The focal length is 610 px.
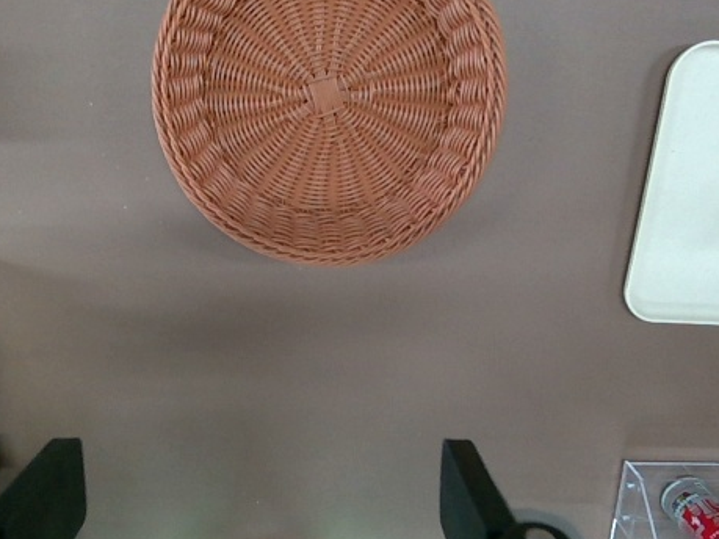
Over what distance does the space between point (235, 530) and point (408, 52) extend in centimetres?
54.4

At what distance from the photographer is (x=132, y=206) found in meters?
0.571

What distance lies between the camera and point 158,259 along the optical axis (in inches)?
23.17

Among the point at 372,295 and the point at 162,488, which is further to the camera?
the point at 162,488

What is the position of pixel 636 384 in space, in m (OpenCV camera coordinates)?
(0.289, 0.120, 0.661)

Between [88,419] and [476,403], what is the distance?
1.365 ft

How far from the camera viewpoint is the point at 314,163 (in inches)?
22.06

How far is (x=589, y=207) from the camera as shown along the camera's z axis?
23.65 inches

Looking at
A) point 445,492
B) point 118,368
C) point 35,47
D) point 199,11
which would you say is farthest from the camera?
point 118,368

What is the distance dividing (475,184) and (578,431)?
31.7 cm

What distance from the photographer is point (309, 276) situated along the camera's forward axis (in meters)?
0.603

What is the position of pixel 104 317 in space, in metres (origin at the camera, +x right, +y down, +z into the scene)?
(-0.261, 0.049, 0.603)

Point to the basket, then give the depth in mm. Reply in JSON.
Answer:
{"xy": [328, 101], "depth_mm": 545}

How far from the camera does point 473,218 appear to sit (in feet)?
1.957

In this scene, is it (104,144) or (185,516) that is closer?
(104,144)

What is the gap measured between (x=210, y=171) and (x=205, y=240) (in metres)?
0.080

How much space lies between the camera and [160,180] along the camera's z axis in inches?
22.28

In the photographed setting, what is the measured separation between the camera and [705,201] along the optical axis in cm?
60.3
